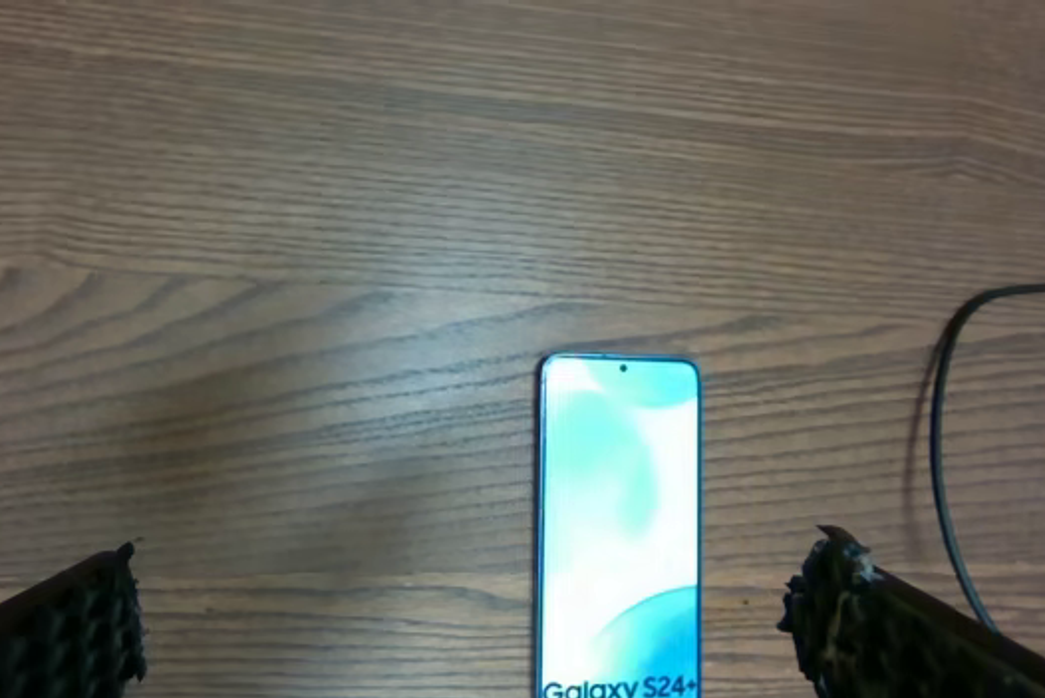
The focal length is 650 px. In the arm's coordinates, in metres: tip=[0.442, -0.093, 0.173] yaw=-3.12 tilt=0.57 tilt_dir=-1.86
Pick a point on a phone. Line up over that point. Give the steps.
Phone: pixel (620, 400)
Where the gripper would land: (360, 475)
Error right in the image: about 0.112 m
Error up in the image: about 0.034 m
Image right, in the arm's axes = (cos(yaw), sin(yaw)) = (cos(-3.12), sin(-3.12)) = (-1.000, -0.022)
Image up, in the arm's axes = (-sin(yaw), cos(yaw)) = (0.022, -1.000)
Move = error right * image right + error up * image up = 0.112 * (-1.000, -0.022) + 0.034 * (0.022, -1.000) = (-0.111, -0.036) m
Goal = tip + move = (0.442, -0.093) + (-0.111, -0.036) = (0.331, -0.129) m
Distance to move = sqrt((-0.111)^2 + (-0.036)^2) = 0.117 m
Lined up to begin with (within 0.02 m)? 0.117 >= 0.02, so no
